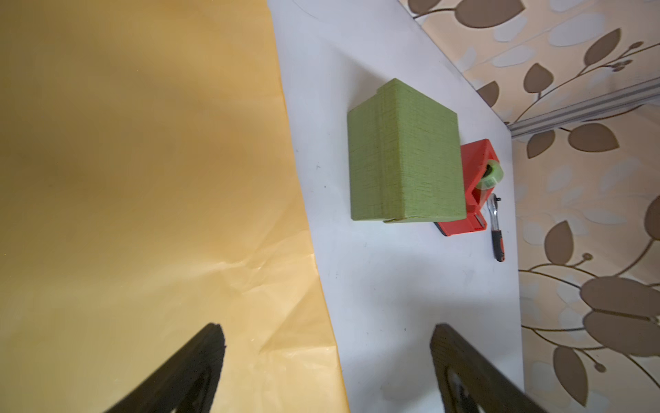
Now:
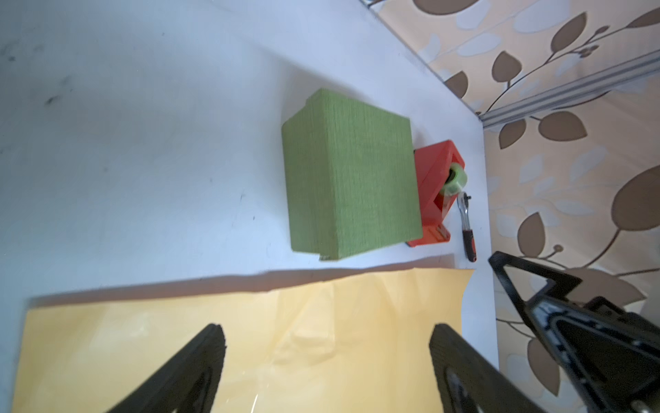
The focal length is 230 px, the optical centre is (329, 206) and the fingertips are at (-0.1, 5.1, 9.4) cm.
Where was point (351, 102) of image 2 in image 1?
[415, 92]
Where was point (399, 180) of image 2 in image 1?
[449, 164]
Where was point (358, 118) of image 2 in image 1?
[420, 107]
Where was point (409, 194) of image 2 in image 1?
[456, 178]
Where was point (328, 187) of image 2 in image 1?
[396, 160]
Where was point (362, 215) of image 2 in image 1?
[421, 186]
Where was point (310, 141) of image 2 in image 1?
[379, 123]
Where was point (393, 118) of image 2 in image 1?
[445, 111]
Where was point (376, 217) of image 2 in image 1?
[431, 191]
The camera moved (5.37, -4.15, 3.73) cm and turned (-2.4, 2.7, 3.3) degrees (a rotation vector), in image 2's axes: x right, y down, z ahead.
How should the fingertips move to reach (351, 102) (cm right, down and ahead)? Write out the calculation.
Match in image 1: (415, 92)
Lens distortion: small
Corrected for the turn = (415, 92) rotated by (2.4, -2.7, -3.3) degrees = (398, 77)
Disparity in x = 398 − 351 = 47 px
Pixels from centre = 398 − 329 = 69 px
Depth = (focal length × move right − pixels from centre × move ahead) / disparity = (230 × 5.37 − 69 × 3.73) / 47 = (1235.1 − 257.37) / 47 = 977.73 / 47 = 20.8 cm
Right of the camera ≈ 2.0 cm
Down from the camera ≈ -8.9 cm
From the fingertips = (right, down, depth) − fingertips = (2.0, -8.9, 20.8) − (-0.1, 5.1, 9.4) = (2.1, -14.0, 11.4) cm
Would the fingertips close on that exact spot? no
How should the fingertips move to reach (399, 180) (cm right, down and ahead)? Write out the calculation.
Match in image 1: (449, 164)
Lens distortion: small
Corrected for the turn = (449, 164) rotated by (2.4, -2.7, -3.3) degrees = (434, 149)
Disparity in x = 434 − 399 = 35 px
Pixels from centre = 434 − 329 = 105 px
Depth = (focal length × move right − pixels from centre × move ahead) / disparity = (230 × 5.37 − 105 × 3.73) / 35 = (1235.1 − 391.65) / 35 = 843.45 / 35 = 24.1 cm
Right of the camera = (x − centre x) × depth / focal length = (399 − 329) × 24.1 / 230 = 7.3 cm
Down from the camera = (y − centre y) × depth / focal length = (180 − 206) × 24.1 / 230 = -2.7 cm
From the fingertips = (right, down, depth) − fingertips = (7.3, -2.7, 24.1) − (-0.1, 5.1, 9.4) = (7.4, -7.8, 14.7) cm
Would the fingertips close on that exact spot? no
